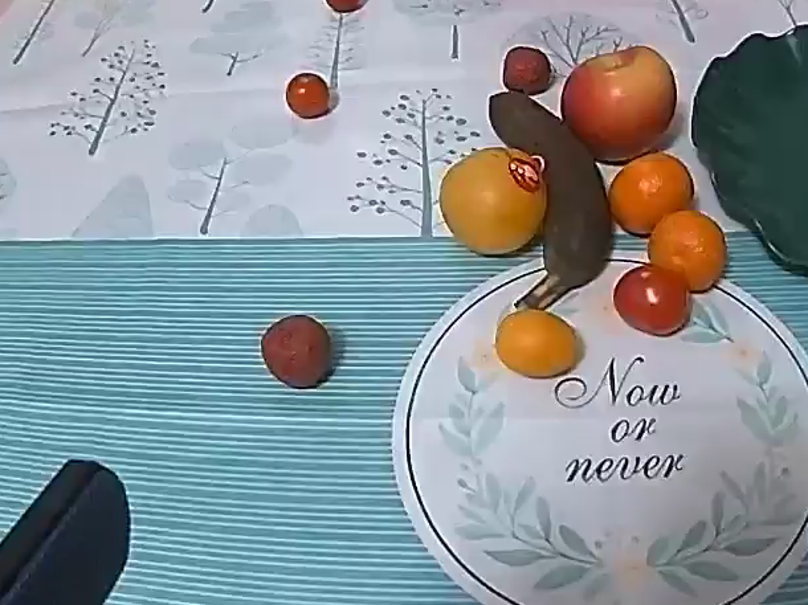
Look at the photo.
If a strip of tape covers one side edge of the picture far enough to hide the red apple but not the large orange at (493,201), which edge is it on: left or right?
right

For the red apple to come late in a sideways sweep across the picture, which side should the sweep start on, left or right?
left

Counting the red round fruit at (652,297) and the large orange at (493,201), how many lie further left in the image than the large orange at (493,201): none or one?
none

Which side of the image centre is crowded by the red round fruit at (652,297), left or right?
right

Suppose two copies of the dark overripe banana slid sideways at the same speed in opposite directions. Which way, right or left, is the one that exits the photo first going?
right

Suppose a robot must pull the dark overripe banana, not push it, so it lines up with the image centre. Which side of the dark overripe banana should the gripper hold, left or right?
left

